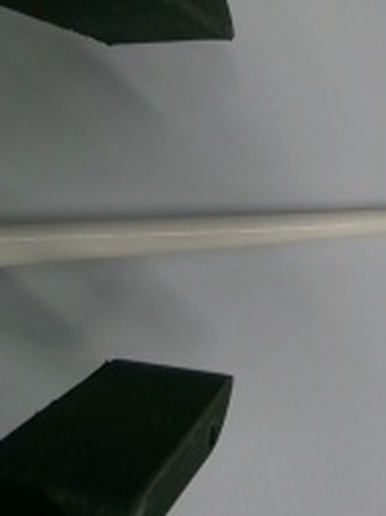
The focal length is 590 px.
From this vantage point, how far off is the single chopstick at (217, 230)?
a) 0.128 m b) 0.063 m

a) 0.128 m

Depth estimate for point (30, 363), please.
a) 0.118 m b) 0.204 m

a) 0.118 m

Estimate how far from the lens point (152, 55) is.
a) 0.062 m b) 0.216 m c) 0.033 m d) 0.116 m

d) 0.116 m

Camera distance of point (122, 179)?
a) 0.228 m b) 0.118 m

b) 0.118 m

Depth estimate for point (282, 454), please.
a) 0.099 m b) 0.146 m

b) 0.146 m

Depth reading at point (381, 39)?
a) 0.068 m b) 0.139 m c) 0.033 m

b) 0.139 m

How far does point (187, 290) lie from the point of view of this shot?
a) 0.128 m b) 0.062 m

a) 0.128 m

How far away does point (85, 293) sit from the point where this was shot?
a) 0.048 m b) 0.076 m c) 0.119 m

c) 0.119 m

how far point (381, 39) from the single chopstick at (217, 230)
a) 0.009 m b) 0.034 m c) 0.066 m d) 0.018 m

c) 0.066 m

